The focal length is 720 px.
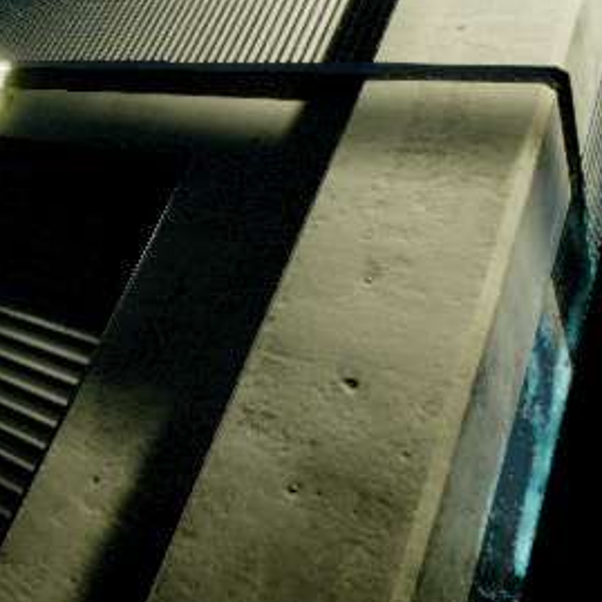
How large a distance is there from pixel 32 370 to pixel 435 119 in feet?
9.55

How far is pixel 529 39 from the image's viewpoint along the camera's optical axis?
3.59 meters

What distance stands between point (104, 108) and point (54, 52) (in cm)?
106

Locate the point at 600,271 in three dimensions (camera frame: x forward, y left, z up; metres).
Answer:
(2.17, -0.84, 0.10)

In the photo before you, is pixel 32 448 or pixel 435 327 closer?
pixel 435 327

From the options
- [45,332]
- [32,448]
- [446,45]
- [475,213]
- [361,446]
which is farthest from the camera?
[45,332]

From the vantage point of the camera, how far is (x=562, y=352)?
20.2 feet

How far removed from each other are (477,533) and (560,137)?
6.37ft

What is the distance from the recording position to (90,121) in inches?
194

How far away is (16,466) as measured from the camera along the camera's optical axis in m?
4.24

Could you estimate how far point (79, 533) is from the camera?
3.52 meters

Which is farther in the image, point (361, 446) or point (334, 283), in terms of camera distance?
point (334, 283)

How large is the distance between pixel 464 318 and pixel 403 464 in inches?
25.1

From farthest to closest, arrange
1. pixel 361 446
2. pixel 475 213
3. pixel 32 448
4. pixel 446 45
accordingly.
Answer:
pixel 32 448 > pixel 446 45 > pixel 475 213 > pixel 361 446

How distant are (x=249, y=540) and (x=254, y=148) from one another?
2.22 metres

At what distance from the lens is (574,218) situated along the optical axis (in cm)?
444

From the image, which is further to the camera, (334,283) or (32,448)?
(32,448)

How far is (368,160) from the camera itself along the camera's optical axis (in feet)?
11.9

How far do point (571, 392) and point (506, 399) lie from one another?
62.4 inches

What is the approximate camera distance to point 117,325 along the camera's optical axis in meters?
4.00

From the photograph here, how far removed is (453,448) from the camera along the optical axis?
2.94m

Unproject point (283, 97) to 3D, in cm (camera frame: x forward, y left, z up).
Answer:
(428, 12, 126)

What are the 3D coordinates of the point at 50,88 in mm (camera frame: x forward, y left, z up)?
(5265, 1973, 1672)
